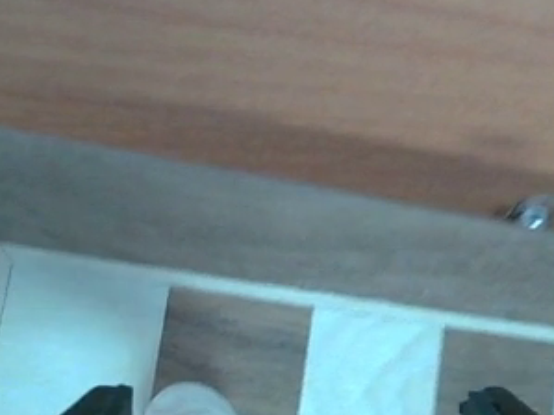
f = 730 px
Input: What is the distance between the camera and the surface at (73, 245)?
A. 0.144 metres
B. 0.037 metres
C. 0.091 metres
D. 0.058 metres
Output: A
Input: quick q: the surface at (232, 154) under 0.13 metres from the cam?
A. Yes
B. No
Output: B
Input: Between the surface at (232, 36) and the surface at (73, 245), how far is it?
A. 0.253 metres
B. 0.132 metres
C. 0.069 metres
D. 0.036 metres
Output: C
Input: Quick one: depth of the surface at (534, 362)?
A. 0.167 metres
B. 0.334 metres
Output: A
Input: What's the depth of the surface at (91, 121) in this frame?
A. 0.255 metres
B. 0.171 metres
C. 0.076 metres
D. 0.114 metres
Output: B
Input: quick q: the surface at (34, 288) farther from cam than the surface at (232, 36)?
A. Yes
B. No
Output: B
